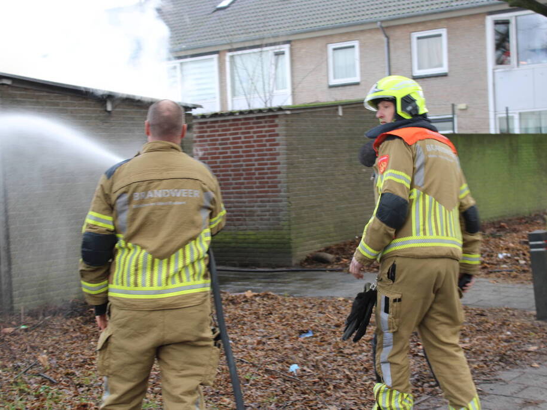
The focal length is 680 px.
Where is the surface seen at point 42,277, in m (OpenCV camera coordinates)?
(-2.30, 0.72, 6.85)

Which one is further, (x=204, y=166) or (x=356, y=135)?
(x=356, y=135)

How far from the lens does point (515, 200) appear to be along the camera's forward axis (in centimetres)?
1650

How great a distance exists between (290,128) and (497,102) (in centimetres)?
1310

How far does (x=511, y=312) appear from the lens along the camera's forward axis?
7.00 m

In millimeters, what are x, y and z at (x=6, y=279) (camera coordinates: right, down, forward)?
(-2535, 708, 6539)

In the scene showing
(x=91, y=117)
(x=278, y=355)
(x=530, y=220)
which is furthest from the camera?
(x=530, y=220)

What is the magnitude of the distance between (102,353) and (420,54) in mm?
21214

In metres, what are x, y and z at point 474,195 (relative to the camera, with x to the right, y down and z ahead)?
(4.36, -0.21, 14.75)

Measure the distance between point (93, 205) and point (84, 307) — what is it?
4117 millimetres

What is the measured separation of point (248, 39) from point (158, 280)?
21434mm

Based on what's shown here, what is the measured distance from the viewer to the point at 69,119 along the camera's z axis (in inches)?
285

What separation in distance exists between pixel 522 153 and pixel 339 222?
756 centimetres

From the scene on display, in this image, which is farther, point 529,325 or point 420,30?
point 420,30

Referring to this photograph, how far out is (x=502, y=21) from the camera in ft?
70.4

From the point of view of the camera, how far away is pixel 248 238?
11010mm

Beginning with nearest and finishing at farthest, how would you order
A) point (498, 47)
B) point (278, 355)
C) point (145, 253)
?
point (145, 253) < point (278, 355) < point (498, 47)

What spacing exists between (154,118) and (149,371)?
1233 millimetres

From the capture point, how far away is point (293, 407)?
4.47 m

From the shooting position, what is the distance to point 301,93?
24.9 metres

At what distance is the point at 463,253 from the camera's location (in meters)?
4.00

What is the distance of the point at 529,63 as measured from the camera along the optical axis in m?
21.3

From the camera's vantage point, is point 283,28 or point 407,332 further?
point 283,28
